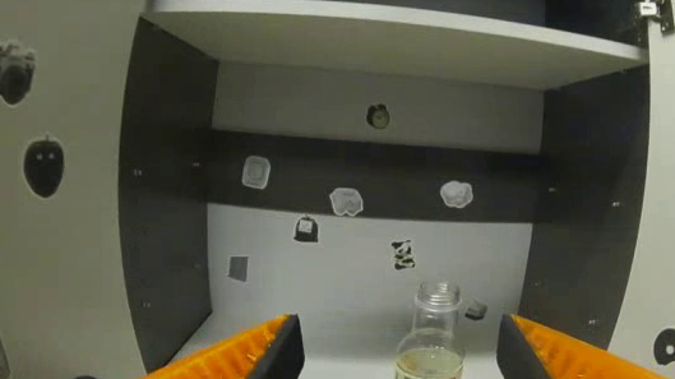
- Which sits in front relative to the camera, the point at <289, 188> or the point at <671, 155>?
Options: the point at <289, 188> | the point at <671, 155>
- the point at <671, 155>
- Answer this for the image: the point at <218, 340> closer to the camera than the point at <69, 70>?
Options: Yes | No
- No
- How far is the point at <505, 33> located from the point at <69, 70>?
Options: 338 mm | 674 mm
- 338 mm
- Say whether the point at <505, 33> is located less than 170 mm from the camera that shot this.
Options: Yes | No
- No
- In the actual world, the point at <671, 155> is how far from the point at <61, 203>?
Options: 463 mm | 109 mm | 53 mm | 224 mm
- 463 mm
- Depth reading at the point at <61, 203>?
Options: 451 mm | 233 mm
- 233 mm
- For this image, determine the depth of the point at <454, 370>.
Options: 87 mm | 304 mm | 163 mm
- 304 mm
